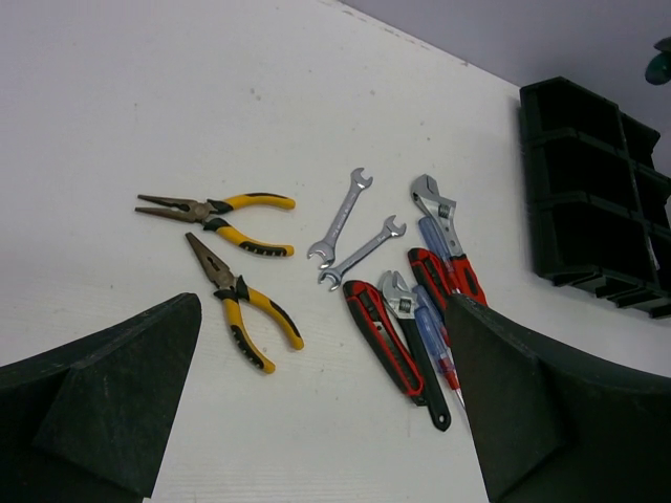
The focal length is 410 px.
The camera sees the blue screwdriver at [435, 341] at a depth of 48.1cm.
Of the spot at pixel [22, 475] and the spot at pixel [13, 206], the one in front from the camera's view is the spot at pixel [22, 475].
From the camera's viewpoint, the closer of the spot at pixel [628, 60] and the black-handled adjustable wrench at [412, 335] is the black-handled adjustable wrench at [412, 335].
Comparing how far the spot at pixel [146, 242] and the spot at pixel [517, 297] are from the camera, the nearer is the spot at pixel [146, 242].
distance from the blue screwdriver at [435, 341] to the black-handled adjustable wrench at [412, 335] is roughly 2.8cm
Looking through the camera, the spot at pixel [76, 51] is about 42.9cm away.
